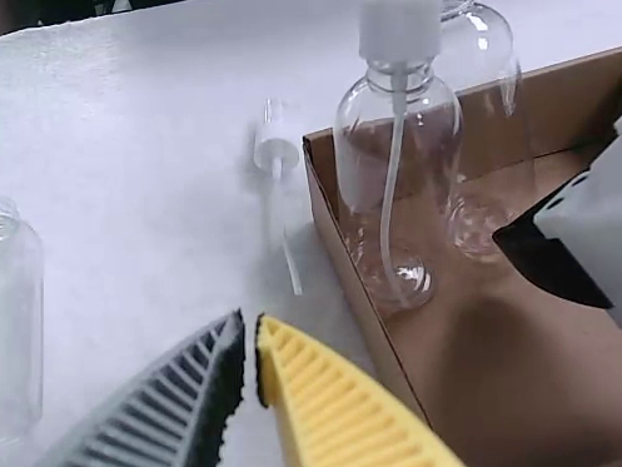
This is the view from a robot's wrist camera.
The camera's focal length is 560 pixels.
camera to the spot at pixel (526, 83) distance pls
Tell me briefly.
The distance from the camera to the spot at pixel (526, 83) is 23.7 centimetres.

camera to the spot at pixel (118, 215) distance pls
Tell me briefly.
The distance from the camera to the spot at pixel (118, 215) is 28.2 centimetres.

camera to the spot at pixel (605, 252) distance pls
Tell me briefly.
The distance from the camera to the spot at pixel (605, 252) is 14.4 centimetres.

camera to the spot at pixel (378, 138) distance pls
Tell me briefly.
The distance from the camera to the spot at pixel (378, 138) is 17.8 centimetres.

